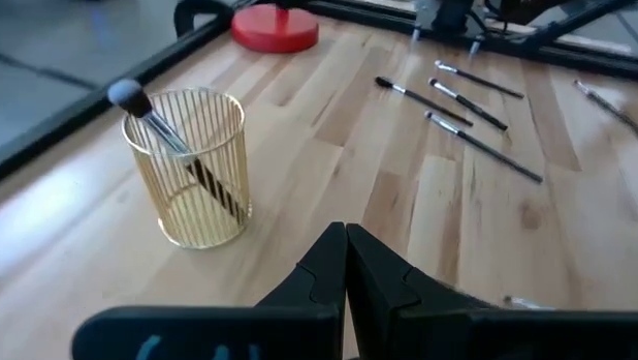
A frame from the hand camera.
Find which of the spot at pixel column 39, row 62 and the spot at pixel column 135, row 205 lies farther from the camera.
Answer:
The spot at pixel column 39, row 62
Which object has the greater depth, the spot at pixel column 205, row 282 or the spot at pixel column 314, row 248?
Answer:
The spot at pixel column 205, row 282
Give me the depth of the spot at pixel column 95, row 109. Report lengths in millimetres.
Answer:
379 mm
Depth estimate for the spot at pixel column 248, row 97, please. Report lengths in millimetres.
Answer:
437 mm
